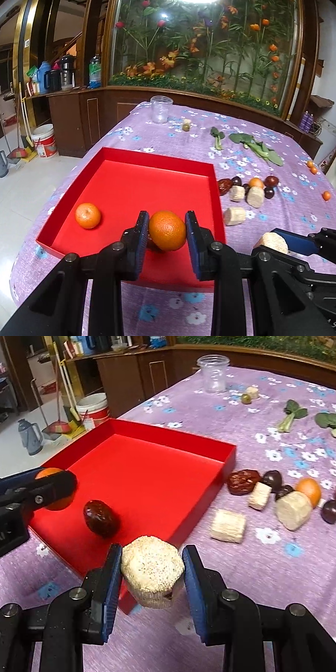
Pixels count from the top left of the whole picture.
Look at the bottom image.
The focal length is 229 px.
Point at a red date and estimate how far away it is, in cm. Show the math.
Pixel: (102, 518)
Opposite edges: (85, 504), (116, 534)
Span in pixels = √((116 - 85)² + (534 - 504)²) = 43 px
Real span ≈ 4.7 cm
Distance = focal length × real span / span in pixels = 229 × 4.7 / 43 = 25.0 cm
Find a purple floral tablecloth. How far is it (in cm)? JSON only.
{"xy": [321, 587], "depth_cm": 15.6}
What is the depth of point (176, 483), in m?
0.290
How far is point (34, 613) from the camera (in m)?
0.068
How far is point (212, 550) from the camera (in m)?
0.213
